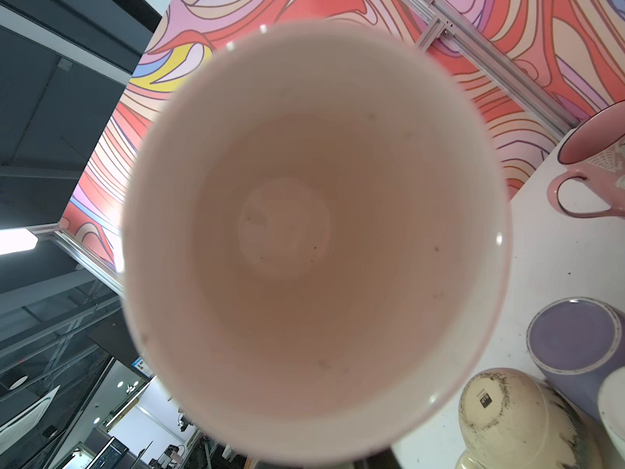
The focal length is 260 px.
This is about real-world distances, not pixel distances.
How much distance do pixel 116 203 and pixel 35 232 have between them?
0.196 m

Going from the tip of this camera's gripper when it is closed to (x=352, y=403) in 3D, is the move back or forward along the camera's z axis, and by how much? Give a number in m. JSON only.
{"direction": "back", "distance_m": 0.028}

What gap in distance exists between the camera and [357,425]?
0.198 ft

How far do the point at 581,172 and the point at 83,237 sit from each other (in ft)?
3.642

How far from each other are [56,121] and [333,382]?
3.676 meters

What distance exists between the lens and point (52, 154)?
2701 millimetres

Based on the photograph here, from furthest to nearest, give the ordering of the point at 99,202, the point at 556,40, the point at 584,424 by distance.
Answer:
the point at 99,202, the point at 556,40, the point at 584,424

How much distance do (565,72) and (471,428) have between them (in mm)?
661

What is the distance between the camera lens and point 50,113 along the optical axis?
99.54 inches

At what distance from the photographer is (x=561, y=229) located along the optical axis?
1.367 feet

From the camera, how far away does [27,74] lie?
7.526 feet

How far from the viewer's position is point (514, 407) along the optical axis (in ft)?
0.750

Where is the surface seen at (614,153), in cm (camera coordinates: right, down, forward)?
(33.1, -8.3, 27.7)

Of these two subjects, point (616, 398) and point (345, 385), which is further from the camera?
point (616, 398)

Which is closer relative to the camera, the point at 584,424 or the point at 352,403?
the point at 352,403

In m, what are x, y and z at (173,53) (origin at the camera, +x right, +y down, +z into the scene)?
(-0.354, -0.435, 0.683)

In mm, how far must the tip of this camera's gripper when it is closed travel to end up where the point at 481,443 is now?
246

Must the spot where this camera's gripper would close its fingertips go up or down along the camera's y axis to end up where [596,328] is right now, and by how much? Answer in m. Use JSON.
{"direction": "down", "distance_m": 0.023}

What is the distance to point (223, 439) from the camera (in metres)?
0.049

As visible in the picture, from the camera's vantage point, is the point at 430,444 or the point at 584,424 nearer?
the point at 584,424

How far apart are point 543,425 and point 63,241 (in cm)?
107.9

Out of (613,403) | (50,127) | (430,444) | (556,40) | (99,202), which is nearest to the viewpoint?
(613,403)

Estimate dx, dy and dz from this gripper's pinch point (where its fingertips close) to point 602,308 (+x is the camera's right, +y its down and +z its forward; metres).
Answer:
(0.244, 0.009, 0.120)

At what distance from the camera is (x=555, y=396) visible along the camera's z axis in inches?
9.19

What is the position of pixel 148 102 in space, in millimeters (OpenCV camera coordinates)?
(-432, -327, 708)

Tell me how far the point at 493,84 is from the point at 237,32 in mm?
639

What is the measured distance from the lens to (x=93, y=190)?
2.507 feet
